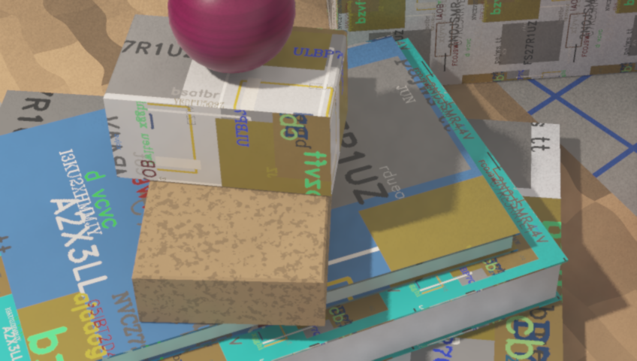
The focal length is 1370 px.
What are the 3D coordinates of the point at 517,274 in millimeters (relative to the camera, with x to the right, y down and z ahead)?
(73, 34, 499)

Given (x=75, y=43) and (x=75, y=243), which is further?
(x=75, y=43)

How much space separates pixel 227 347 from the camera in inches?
18.81

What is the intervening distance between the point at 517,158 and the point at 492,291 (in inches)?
3.58

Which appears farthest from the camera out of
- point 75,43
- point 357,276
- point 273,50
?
point 75,43

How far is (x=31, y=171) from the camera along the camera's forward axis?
1.729ft

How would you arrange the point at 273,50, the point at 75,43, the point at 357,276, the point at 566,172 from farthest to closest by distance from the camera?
the point at 75,43, the point at 566,172, the point at 357,276, the point at 273,50

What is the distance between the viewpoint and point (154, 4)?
2.217ft

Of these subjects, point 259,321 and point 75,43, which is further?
point 75,43

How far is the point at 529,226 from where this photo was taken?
0.515 meters

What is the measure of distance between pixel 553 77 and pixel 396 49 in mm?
95

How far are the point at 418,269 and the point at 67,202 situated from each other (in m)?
0.134

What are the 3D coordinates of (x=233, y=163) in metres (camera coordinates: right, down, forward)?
(-0.030, -0.006, 0.475)

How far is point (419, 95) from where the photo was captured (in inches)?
21.80

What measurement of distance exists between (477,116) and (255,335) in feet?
0.599

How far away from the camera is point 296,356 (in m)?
0.480

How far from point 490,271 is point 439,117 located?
0.074 meters

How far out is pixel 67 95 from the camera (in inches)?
23.92

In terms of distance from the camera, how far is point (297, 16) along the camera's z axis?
666 mm

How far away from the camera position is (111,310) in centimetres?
47.8

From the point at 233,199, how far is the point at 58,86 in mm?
185

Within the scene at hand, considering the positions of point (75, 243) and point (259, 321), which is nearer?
point (259, 321)

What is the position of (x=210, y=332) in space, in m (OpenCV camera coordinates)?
(-0.038, 0.053, 0.477)
